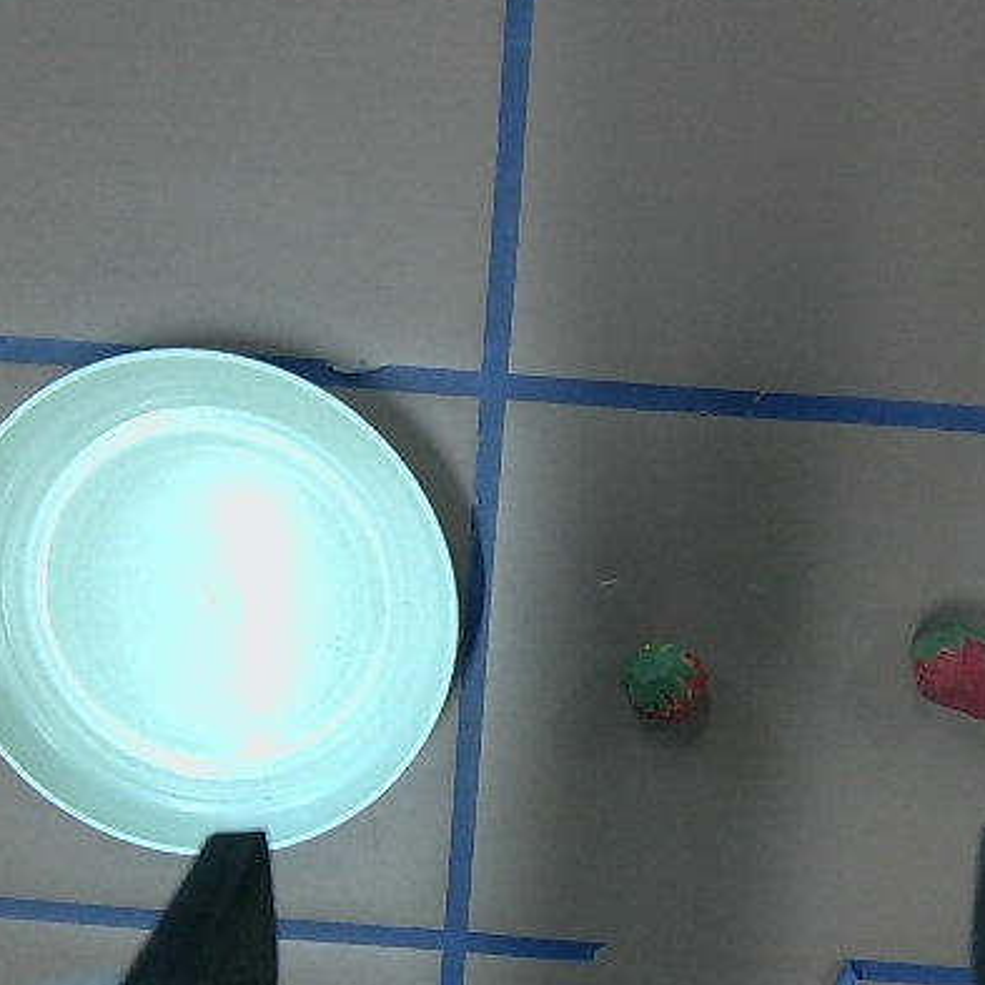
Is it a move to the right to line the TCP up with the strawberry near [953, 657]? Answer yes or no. Yes
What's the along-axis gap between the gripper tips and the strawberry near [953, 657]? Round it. Approximately 28cm.
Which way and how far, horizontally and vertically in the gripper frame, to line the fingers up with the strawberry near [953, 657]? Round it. 14cm right, 5cm down.
